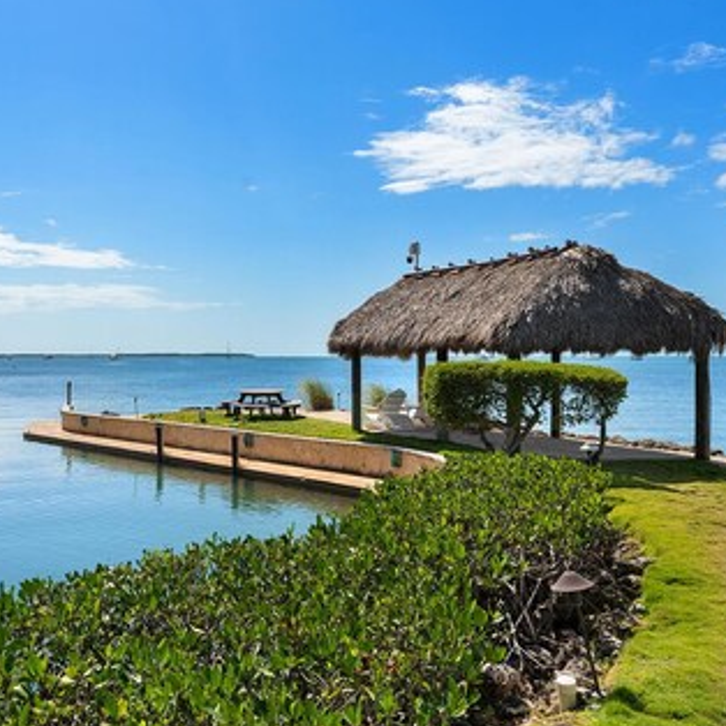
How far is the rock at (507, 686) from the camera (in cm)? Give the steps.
Endpoints: (480, 686), (526, 686)
Actual size ≈ 25.7 cm
Size in pixels = 526 − 480 = 46 px
Focal length ≈ 820 px
Depth = focal length × actual size / size in pixels = 820 × 25.7 / 46 = 458.1 cm
